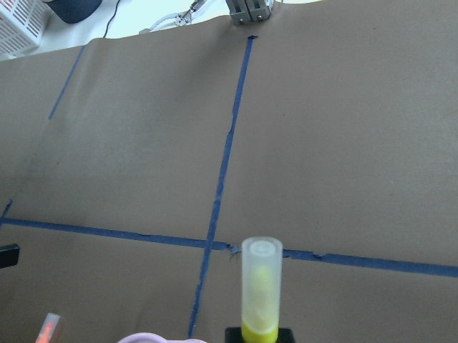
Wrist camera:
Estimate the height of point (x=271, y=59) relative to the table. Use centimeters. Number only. 0.0
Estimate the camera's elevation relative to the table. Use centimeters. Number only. 36.5
